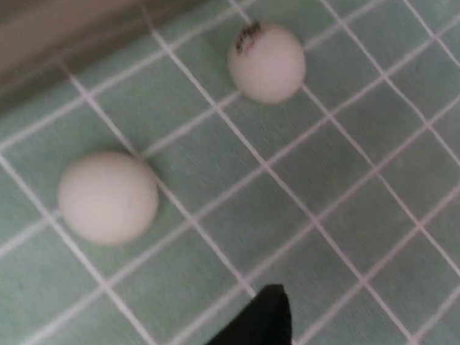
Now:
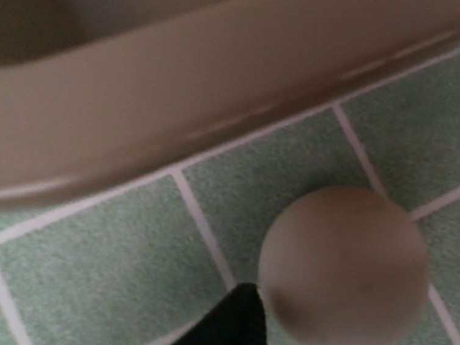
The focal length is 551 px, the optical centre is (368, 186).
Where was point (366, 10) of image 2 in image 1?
[24, 44]
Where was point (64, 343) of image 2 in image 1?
out of view
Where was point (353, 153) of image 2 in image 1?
[105, 123]
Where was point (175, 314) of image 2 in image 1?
[14, 226]
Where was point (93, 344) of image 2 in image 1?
out of view
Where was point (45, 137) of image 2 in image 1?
out of view
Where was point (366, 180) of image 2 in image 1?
[116, 136]
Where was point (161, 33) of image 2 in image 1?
out of view
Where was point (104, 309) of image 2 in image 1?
out of view
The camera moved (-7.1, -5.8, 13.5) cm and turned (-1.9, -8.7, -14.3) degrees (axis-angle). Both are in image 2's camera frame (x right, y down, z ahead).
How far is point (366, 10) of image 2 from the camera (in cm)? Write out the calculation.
In image 1: (24, 44)
Lens distortion: small
Without the rotation = (24, 44) rotated by (1.9, 8.7, 14.3) degrees = (171, -30)
Disparity in x = 171 - 366 = -195 px
Pixels from centre = 171 - 368 = -197 px
Depth = (focal length * move right - pixels from centre * move ahead) / disparity = (551 * (-7.1) - (-197) * 13.5) / (-195) = (-3912.1 - (-2659.5)) / (-195) = -1252.6 / (-195) = 6.4 cm
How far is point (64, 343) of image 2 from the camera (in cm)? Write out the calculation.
In image 1: out of view, so can't triangulate
Depth by eye ≈ 13.2 cm
